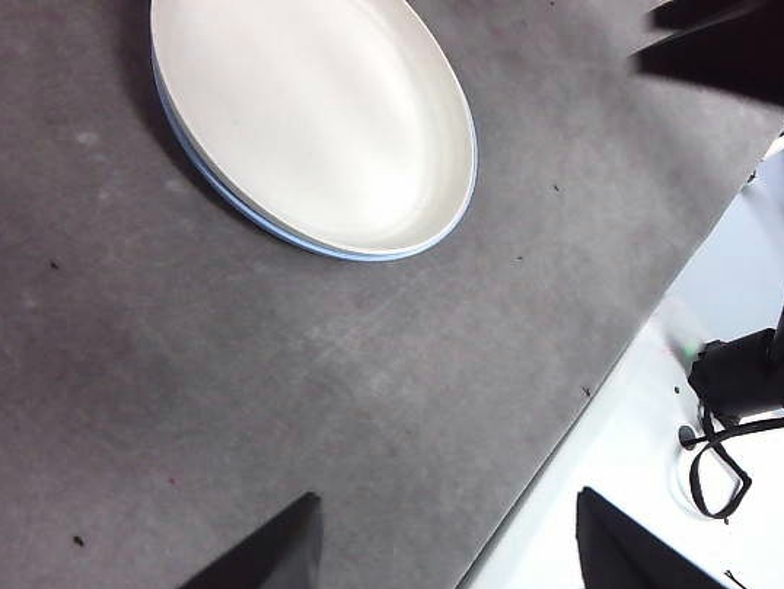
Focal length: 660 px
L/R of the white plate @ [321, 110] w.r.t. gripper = left
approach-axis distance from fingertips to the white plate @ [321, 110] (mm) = 321
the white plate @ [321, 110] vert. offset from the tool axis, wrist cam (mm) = up 67
